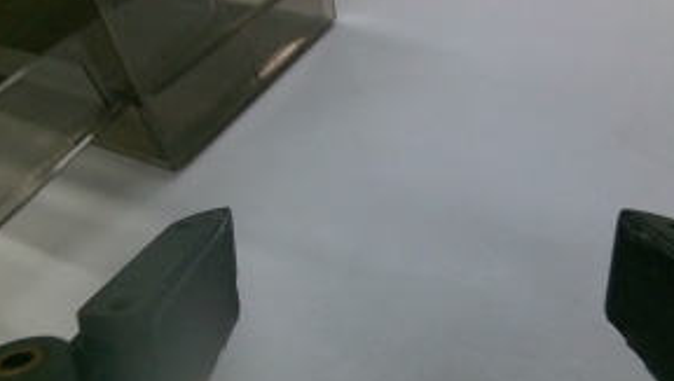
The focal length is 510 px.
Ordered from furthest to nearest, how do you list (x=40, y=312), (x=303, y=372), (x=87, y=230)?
1. (x=87, y=230)
2. (x=40, y=312)
3. (x=303, y=372)

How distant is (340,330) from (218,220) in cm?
7.3

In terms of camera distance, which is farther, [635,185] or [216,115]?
[216,115]

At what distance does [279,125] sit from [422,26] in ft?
0.335

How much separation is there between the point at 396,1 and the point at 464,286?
0.196 metres

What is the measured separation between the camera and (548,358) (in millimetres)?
137

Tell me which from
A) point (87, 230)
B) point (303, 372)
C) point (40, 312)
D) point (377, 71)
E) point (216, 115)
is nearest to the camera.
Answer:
point (303, 372)

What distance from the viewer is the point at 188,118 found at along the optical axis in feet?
0.682

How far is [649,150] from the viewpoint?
186 mm

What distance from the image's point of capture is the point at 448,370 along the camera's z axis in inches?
5.48

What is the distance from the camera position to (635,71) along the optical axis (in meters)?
0.221

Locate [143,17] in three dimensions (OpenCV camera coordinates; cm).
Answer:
(-6.5, -5.8, 17.9)

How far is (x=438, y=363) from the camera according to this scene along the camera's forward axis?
0.462 feet

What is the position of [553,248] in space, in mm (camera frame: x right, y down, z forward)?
(72, 19, 162)

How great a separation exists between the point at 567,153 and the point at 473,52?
0.264ft

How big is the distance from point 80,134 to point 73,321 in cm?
6.2

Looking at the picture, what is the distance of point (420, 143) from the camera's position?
20.7 cm

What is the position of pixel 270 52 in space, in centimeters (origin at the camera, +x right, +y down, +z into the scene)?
(-3.0, -6.4, 24.2)

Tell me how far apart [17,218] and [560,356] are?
0.203m

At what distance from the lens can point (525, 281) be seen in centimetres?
15.5

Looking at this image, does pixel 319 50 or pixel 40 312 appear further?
pixel 319 50

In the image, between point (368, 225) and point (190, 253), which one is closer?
point (190, 253)

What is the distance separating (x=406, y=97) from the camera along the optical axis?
0.230 m
